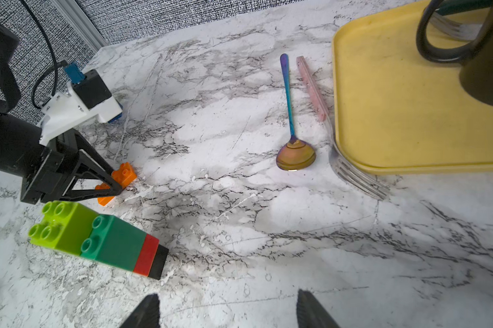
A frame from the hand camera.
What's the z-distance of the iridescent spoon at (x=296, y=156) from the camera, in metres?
0.226 m.
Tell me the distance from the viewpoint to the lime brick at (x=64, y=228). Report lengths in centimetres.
15.1 cm from the camera.
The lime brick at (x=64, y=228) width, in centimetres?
It measures about 3.5 cm.
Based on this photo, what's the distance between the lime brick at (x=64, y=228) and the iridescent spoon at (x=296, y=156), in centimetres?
Best guess: 20.5 cm.
